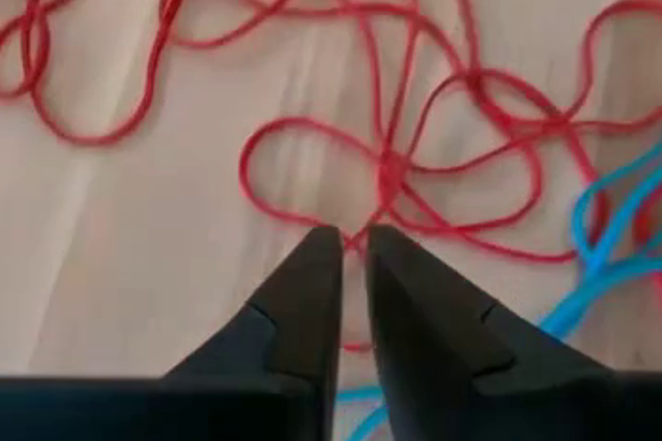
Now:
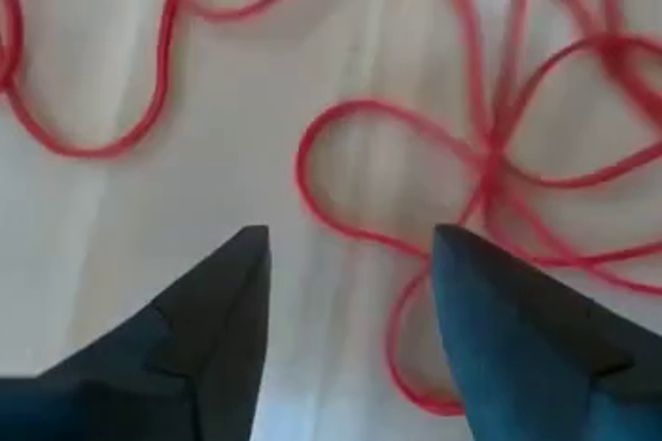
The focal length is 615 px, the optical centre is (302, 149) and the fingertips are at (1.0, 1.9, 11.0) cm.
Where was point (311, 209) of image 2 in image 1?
[250, 199]
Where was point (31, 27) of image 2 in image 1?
[55, 47]
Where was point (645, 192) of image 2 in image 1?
[499, 181]
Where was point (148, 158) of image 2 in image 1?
[134, 147]
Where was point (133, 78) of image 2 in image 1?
[127, 88]
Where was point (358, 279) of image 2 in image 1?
[284, 253]
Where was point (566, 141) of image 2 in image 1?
[442, 143]
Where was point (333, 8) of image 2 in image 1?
[278, 45]
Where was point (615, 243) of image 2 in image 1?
[478, 216]
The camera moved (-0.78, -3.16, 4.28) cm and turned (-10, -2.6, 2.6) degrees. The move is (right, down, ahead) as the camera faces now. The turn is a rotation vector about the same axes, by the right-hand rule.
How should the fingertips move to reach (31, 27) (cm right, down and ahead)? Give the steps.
Match in image 1: (55, 47)
Lens distortion: small
With the camera's turn undone = (55, 47) rotated by (10, 2.6, -2.6) degrees = (70, -54)
Disparity in y = -54 - 27 = -81 px
Pixels from centre = -54 - 149 = -203 px
Depth = (focal length × move down - pixels from centre × move ahead) / disparity = (615 × (-3.16) - (-203) × 4.28) / (-81) = (-1943.4 - (-868.84)) / (-81) = -1074.56 / (-81) = 13.3 cm
Right of the camera = (x - centre x) × depth / focal length = (31 - 302) × 13.3 / 615 = -5.9 cm
Down from the camera = (y - centre y) × depth / focal length = (27 - 149) × 13.3 / 615 = -2.6 cm
From the fingertips = (right, down, depth) - fingertips = (-5.9, -2.6, 13.3) - (1.0, 1.9, 11.0) = (-6.9, -4.5, 2.3) cm
If I closed now, would that point be between the fingertips? no
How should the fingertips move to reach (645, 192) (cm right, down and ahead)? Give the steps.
Match in image 1: (499, 181)
Lens distortion: small
With the camera's turn undone = (499, 181) rotated by (10, 2.6, -2.6) degrees = (531, 63)
Disparity in y = 63 - 192 = -129 px
Pixels from centre = 63 - 149 = -86 px
Depth = (focal length × move down - pixels from centre × move ahead) / disparity = (615 × (-3.16) - (-86) × 4.28) / (-129) = (-1943.4 - (-368.08)) / (-129) = -1575.32 / (-129) = 12.2 cm
Right of the camera = (x - centre x) × depth / focal length = (645 - 302) × 12.2 / 615 = 6.8 cm
Down from the camera = (y - centre y) × depth / focal length = (192 - 149) × 12.2 / 615 = 0.9 cm
From the fingertips = (right, down, depth) - fingertips = (6.8, 0.9, 12.2) - (1.0, 1.9, 11.0) = (5.8, -1.0, 1.2) cm
If I closed now, would that point be between the fingertips? no
